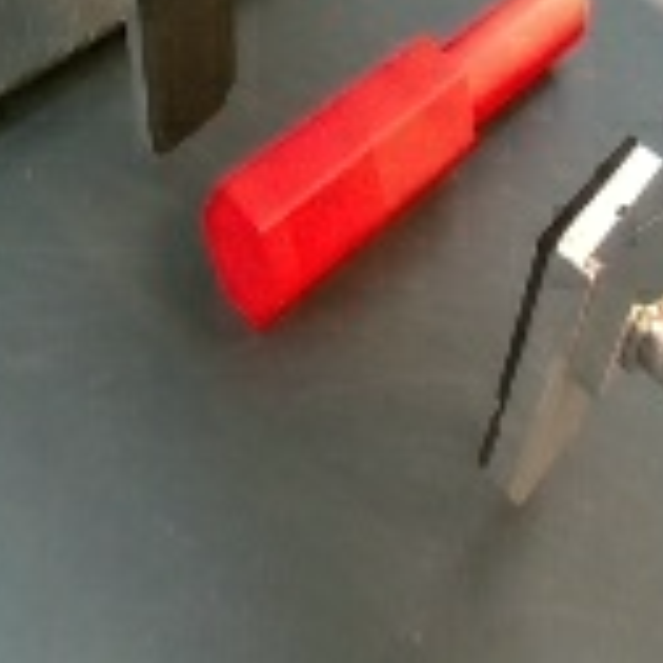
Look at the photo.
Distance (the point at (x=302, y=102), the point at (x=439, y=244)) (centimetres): 4
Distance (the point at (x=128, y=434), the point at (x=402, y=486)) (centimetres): 5
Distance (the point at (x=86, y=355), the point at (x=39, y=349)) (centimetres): 1
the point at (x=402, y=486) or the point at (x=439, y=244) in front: point at (x=402, y=486)
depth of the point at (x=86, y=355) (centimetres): 15
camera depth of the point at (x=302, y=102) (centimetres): 19
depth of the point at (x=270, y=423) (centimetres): 15
